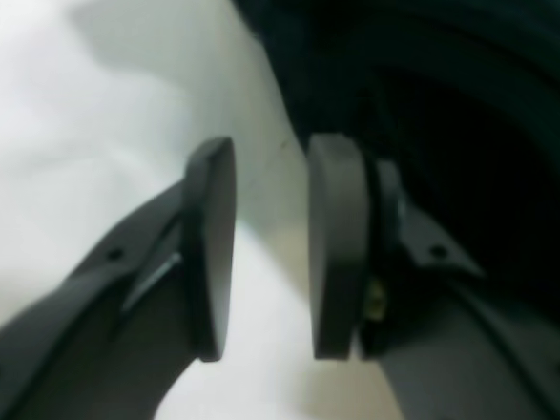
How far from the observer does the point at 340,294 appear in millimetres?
89

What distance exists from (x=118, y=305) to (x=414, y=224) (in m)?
0.052

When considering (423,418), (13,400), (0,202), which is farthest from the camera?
(0,202)

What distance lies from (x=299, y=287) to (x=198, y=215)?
9.3 cm

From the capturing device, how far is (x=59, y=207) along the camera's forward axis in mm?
168

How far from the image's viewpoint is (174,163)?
175 millimetres

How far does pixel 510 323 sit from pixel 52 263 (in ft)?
0.468

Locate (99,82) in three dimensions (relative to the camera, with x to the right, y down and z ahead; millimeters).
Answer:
(-60, -43, 173)

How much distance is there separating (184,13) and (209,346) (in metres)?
0.123

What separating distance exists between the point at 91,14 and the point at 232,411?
0.140 metres

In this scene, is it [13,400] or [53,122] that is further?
[53,122]

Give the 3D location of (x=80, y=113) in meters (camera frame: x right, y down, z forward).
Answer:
(-0.066, -0.032, 0.171)

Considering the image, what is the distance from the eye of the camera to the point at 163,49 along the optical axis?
17.7cm

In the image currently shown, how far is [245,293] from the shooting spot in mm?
175

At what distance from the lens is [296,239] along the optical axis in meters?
0.179

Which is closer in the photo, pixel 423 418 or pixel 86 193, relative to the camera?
pixel 423 418

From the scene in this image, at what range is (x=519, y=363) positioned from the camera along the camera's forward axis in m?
0.062

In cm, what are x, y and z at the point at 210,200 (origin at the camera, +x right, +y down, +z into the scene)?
(-1.3, -0.2, 9.6)

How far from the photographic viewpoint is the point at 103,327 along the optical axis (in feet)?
0.241

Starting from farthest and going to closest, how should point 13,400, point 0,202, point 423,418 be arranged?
point 0,202 → point 423,418 → point 13,400

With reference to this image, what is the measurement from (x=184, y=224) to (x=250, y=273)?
87 millimetres

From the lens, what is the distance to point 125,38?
0.175 metres

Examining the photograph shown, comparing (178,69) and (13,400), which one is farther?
(178,69)
